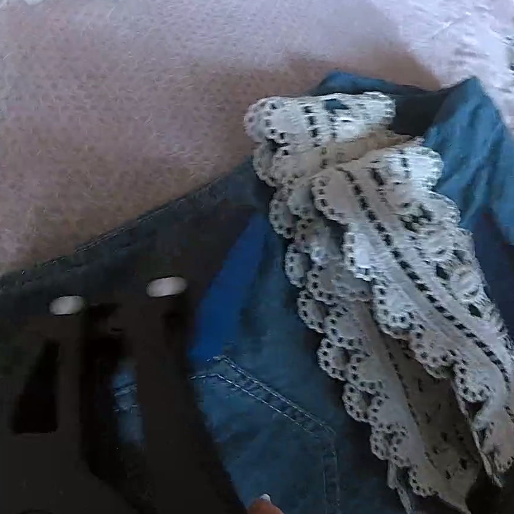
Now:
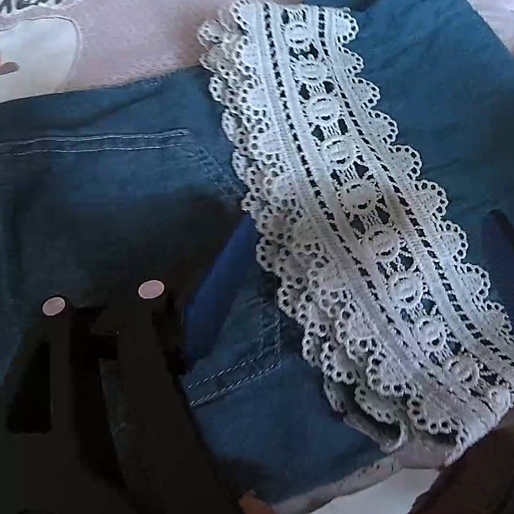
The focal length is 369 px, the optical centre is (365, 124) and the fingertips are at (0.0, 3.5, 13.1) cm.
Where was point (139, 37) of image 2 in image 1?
[75, 108]
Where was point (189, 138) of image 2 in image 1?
[225, 364]
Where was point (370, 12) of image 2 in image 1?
[428, 138]
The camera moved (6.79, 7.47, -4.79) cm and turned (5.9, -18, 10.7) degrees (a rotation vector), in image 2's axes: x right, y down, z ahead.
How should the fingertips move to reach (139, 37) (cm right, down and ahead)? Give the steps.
Same point in image 1: (75, 108)
Lens distortion: too large to triangulate
Depth ≈ 17.9 cm
Right of the camera ≈ -13.0 cm
Down from the camera ≈ -5.0 cm
Offset = (right, down, depth) - fingertips = (-13.0, -5.0, 17.9) - (0.0, 3.5, 13.1) = (-13.0, -8.5, 4.8) cm
If I closed now, would that point be between the fingertips? no
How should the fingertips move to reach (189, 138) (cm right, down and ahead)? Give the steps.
Same point in image 1: (225, 364)
Lens distortion: too large to triangulate
Depth ≈ 13.1 cm
Right of the camera ≈ -6.8 cm
Down from the camera ≈ 0.5 cm
Offset = (right, down, depth) - fingertips = (-6.8, 0.5, 13.1) - (0.0, 3.5, 13.1) = (-6.8, -3.0, 0.0) cm
If I closed now, would that point be between the fingertips? no
